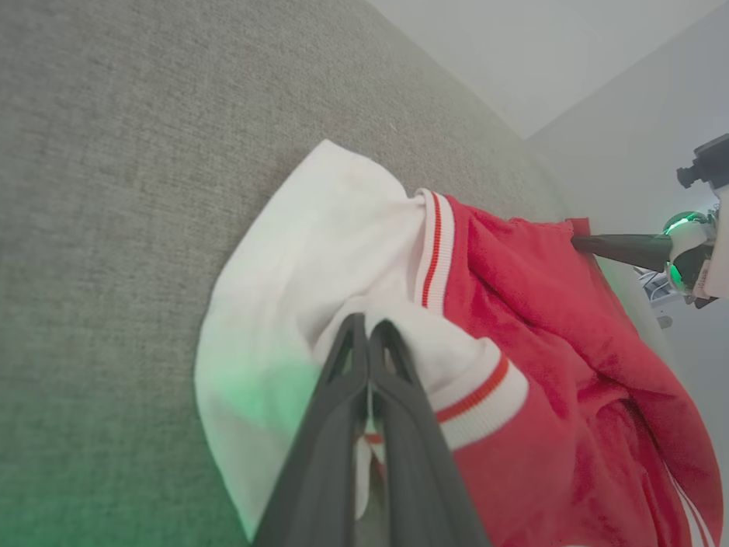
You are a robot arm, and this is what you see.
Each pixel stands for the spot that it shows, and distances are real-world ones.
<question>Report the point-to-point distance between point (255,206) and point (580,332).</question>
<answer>18.5 cm</answer>
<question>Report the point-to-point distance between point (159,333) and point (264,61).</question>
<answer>11.6 cm</answer>
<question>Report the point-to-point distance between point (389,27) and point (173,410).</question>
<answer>28.5 cm</answer>
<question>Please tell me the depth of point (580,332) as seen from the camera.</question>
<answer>20.7 cm</answer>
